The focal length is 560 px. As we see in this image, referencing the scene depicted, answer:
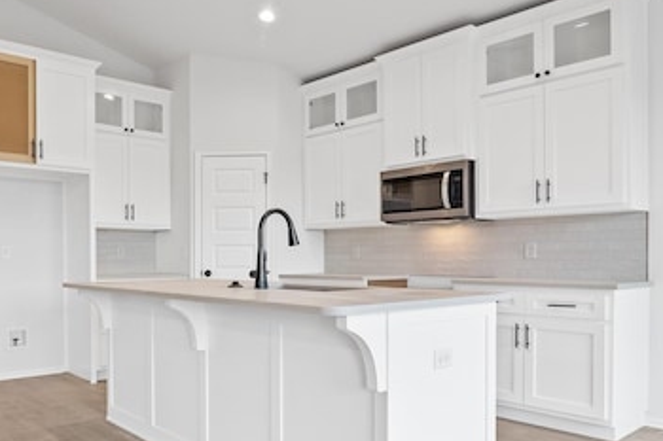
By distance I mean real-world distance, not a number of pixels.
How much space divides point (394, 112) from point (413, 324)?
2936mm

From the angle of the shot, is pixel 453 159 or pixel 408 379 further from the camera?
pixel 453 159

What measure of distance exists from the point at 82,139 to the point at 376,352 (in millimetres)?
3522

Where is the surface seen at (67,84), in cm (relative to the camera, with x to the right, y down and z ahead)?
(-215, -111, 435)

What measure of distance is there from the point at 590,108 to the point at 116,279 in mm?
3740

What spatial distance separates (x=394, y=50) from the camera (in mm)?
4790

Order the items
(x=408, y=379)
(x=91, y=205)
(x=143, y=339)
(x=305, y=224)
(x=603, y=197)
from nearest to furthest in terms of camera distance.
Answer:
1. (x=408, y=379)
2. (x=143, y=339)
3. (x=603, y=197)
4. (x=91, y=205)
5. (x=305, y=224)

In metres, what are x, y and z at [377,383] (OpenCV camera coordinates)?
(0.14, 0.54, 1.91)

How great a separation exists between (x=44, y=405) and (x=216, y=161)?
2593 mm

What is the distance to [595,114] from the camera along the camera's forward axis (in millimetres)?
3813

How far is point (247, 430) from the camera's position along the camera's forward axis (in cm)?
240

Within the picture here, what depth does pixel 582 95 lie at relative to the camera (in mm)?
3868

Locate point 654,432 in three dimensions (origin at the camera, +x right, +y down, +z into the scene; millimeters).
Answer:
(1880, 1281, 3725)

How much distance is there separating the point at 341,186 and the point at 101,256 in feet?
7.59

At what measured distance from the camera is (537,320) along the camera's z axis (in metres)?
3.77

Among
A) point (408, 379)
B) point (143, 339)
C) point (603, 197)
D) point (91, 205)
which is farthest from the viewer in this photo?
point (91, 205)

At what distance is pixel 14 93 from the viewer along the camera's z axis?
4.02 m

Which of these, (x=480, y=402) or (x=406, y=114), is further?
(x=406, y=114)

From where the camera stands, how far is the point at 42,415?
344cm

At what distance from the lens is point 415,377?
2061mm

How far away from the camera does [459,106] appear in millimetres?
4353

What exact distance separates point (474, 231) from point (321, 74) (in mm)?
2071

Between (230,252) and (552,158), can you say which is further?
(230,252)
